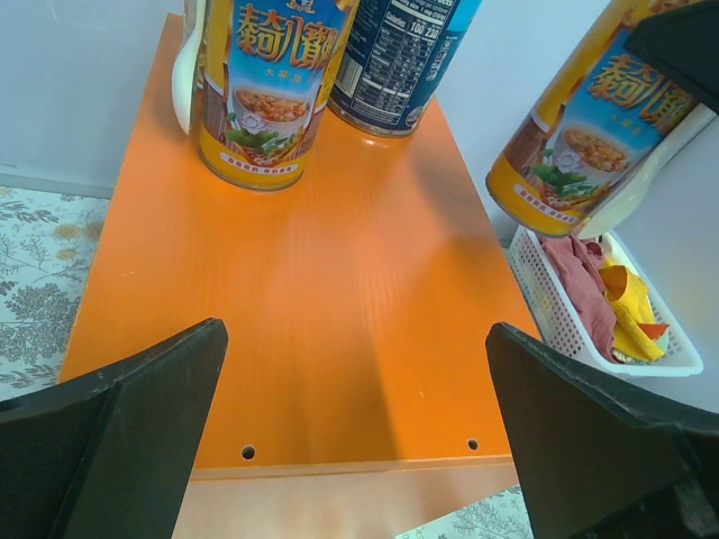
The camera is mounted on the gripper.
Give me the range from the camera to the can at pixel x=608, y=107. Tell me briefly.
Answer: Close to 20.4 centimetres.
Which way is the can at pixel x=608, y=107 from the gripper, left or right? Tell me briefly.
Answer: right
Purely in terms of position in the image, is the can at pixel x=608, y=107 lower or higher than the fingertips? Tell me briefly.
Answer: The can at pixel x=608, y=107 is higher in the image.
